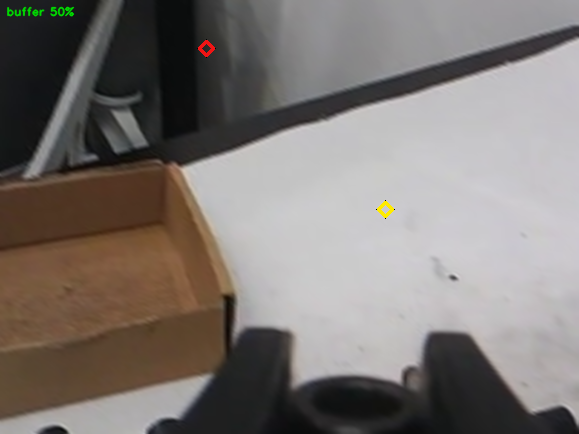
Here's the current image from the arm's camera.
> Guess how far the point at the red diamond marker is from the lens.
roughly 65.8 inches
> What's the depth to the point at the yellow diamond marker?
roughly 22.8 inches
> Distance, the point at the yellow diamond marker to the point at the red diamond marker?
roughly 45.6 inches
